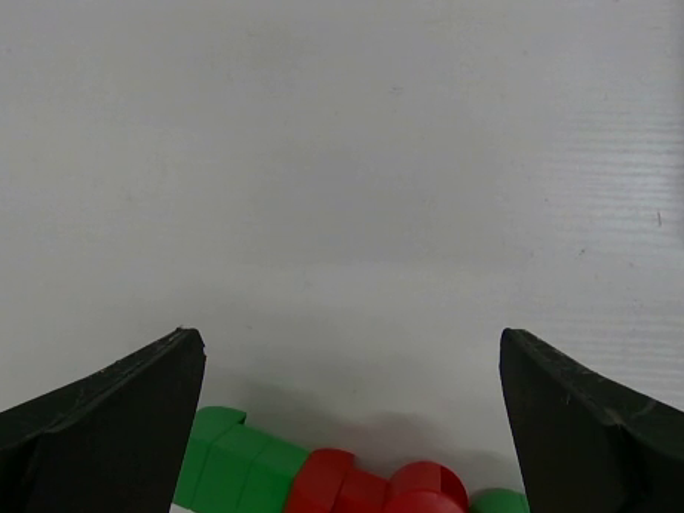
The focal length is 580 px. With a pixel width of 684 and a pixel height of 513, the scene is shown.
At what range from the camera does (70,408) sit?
0.094 meters

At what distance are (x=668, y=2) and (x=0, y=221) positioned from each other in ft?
1.197

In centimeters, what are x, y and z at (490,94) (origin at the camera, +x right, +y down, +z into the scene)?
(6.8, -7.5, 26.7)

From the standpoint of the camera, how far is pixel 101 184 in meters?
0.326

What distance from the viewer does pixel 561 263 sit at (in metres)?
0.255

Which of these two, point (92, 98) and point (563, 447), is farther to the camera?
point (92, 98)

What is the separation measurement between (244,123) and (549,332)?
0.182 metres

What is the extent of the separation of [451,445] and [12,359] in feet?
0.835

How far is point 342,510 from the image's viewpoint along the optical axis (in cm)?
23.4

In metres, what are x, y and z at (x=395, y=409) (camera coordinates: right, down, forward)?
(0.026, 0.074, 0.275)

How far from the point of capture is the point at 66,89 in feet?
1.100

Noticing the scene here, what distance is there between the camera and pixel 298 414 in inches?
11.37

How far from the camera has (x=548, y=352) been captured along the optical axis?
4.74 inches

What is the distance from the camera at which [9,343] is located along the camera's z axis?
0.341 m

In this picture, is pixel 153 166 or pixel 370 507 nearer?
pixel 370 507

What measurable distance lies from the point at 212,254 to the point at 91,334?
8.7 centimetres

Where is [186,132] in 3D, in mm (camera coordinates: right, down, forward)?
(-82, -65, 312)

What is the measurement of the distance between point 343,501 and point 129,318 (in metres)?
0.158

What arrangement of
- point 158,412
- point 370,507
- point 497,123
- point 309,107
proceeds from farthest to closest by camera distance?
point 309,107 → point 497,123 → point 370,507 → point 158,412

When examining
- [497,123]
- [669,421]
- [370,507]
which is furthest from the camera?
[497,123]

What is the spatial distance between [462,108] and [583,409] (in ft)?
0.676

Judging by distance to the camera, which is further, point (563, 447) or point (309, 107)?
point (309, 107)

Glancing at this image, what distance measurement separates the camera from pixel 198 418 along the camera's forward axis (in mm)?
270
